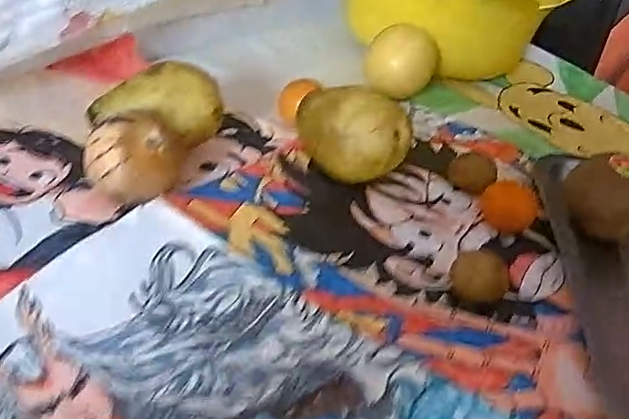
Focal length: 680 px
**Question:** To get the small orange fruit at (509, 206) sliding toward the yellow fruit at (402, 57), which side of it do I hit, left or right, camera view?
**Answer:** right

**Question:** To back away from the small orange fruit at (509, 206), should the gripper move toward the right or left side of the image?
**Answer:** left

